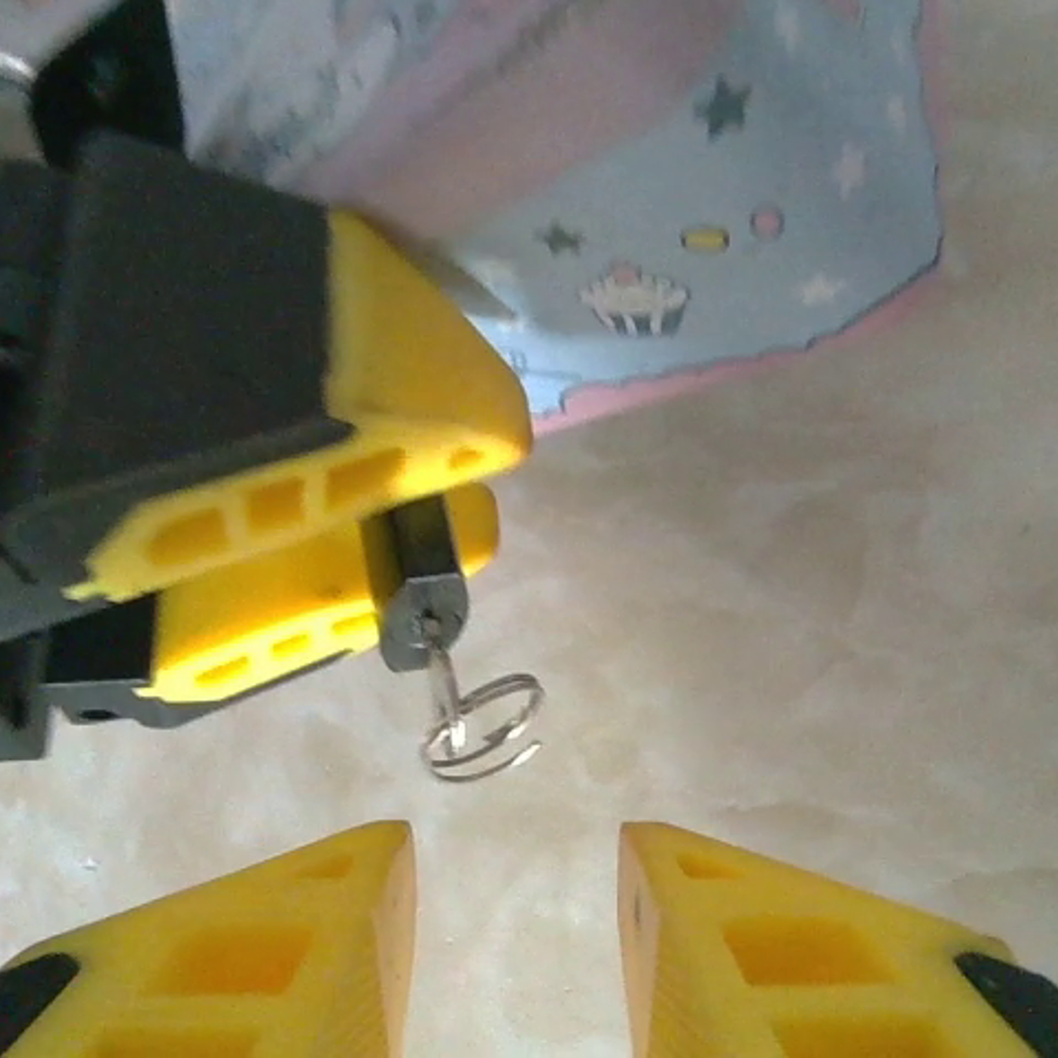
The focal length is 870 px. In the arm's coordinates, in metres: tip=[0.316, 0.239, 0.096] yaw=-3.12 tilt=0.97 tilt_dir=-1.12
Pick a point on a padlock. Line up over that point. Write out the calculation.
Padlock: pixel (417, 585)
Where the gripper would land: (749, 881)
Gap right in the picture ≈ -0.018 m
Gap up in the picture ≈ 0.036 m
Picture right, in the arm's axes = (cos(yaw), sin(yaw)) = (cos(-3.12), sin(-3.12)) = (-1.000, -0.022)
Picture up, in the arm's axes = (-sin(yaw), cos(yaw)) = (0.022, -1.000)
Move = gap right × picture right + gap up × picture up = -0.018 × (-1.000, -0.022) + 0.036 × (0.022, -1.000) = (0.019, -0.036) m
Goal = tip + move = (0.316, 0.239) + (0.019, -0.036) = (0.335, 0.203) m
Distance to move = √(0.019² + (-0.036)²) = 0.041 m
Lined up to begin with (within 0.02 m)? 0.041 ≥ 0.02, so no
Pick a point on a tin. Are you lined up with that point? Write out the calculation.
Tin: pixel (688, 221)
Where the gripper would land: (749, 881)
Gap right in the picture ≈ 0.025 m, after correcting for the viewing angle (in raw pixels, the point is left of the landing spot)
Gap up in the picture ≈ 0.080 m
Picture right, in the arm's axes = (cos(yaw), sin(yaw)) = (cos(-3.12), sin(-3.12)) = (-1.000, -0.022)
Picture up, in the arm's axes = (-sin(yaw), cos(yaw)) = (0.022, -1.000)
Move = gap right × picture right + gap up × picture up = 0.025 × (-1.000, -0.022) + 0.080 × (0.022, -1.000) = (-0.023, -0.081) m
Goal = tip + move = (0.316, 0.239) + (-0.023, -0.081) = (0.293, 0.158) m
Distance to move = √((-0.023)² + (-0.081)²) = 0.084 m
Lined up (within 0.02 m)? 0.084 ≥ 0.02, so no
